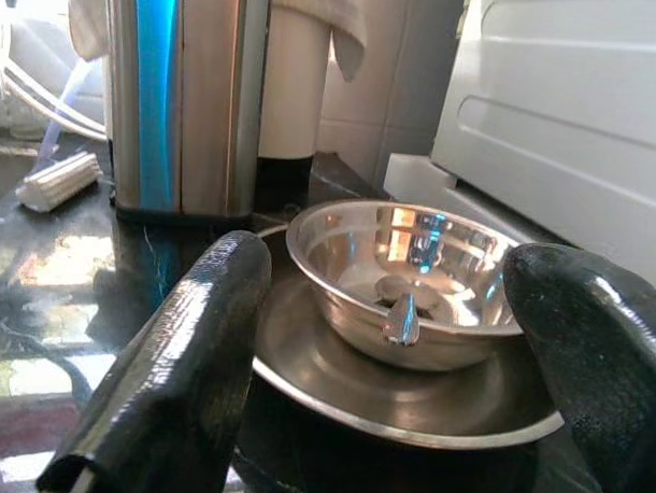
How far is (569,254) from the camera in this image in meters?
0.08

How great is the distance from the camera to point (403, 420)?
0.636 feet

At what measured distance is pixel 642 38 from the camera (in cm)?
26.9

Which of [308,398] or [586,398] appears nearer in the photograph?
[586,398]

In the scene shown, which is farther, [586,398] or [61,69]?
[61,69]

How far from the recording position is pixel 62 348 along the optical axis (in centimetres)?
20.4

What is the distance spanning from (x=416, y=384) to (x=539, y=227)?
204 mm

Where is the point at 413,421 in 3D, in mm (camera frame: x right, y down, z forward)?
(39, 79, 195)

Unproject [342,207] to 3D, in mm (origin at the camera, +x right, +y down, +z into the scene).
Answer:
(9, -26, 273)

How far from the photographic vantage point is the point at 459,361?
0.661 feet

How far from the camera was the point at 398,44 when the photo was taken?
611 millimetres

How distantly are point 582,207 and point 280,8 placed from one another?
11.71 inches

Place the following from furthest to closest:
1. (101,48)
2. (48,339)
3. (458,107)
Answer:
(458,107)
(101,48)
(48,339)

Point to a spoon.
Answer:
(401, 307)

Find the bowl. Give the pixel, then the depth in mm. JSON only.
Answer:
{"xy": [412, 270], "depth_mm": 267}

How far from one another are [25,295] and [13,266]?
0.04 meters

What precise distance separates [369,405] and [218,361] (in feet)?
0.49

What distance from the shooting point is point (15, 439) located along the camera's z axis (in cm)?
16.1

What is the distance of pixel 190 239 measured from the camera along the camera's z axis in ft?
1.06
